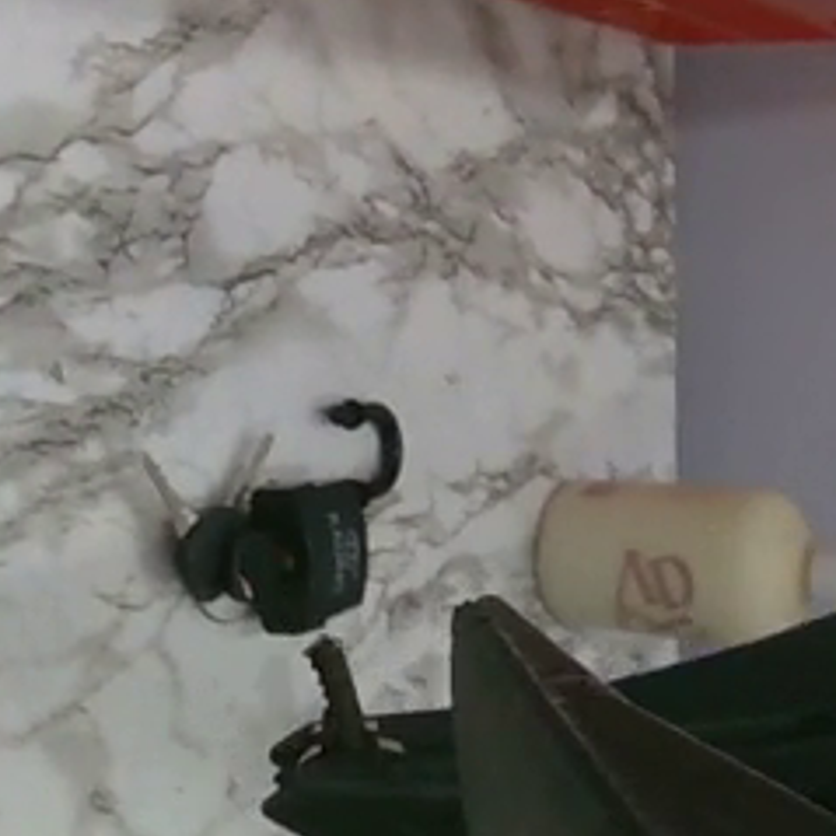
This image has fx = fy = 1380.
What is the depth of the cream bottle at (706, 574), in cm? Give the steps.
Real size ~ 7.1 cm
Opposite edges: (701, 633), (715, 487)
Size in the image = sqrt((715 - 701)**2 + (633 - 487)**2) = 147 px
Depth = focal length * real size / size in the image = 1380 * 7.1 / 147 = 66.7 cm
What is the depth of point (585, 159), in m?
0.737
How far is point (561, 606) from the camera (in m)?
0.707
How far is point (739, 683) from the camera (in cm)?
21.9
